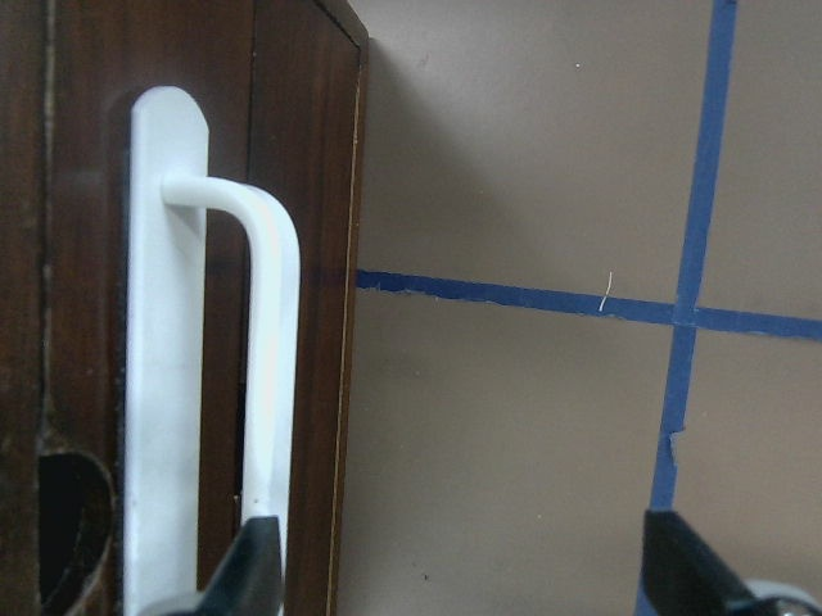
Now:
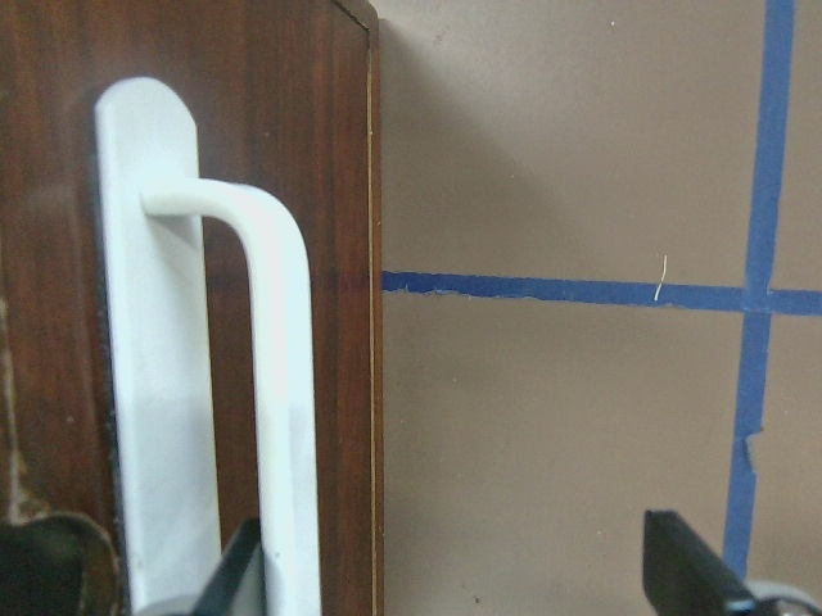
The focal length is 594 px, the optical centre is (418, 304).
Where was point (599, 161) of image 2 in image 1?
[558, 184]
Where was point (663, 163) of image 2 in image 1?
[613, 191]
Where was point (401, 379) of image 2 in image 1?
[368, 370]
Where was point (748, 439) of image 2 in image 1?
[671, 436]
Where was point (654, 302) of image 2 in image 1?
[598, 312]
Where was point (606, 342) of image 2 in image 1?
[555, 345]
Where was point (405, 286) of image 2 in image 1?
[377, 285]
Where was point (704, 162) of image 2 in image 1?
[648, 193]
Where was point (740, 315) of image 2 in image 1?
[670, 328]
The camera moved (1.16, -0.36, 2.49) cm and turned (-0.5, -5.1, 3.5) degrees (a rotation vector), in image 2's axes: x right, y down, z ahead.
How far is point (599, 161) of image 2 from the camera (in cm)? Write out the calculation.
In image 1: (558, 184)
Lens distortion: small
Corrected for the turn = (558, 184) rotated by (0.5, 5.1, -3.5) degrees = (607, 165)
Disparity in x = 607 − 599 = 8 px, too small to triangulate
Estimated depth ≈ 25.0 cm
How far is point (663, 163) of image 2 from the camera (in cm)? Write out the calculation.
In image 1: (613, 191)
Lens distortion: small
Corrected for the turn = (613, 191) rotated by (0.5, 5.1, -3.5) degrees = (666, 168)
Disparity in y = 168 − 163 = 5 px, too small to triangulate
Estimated depth ≈ 24.2 cm
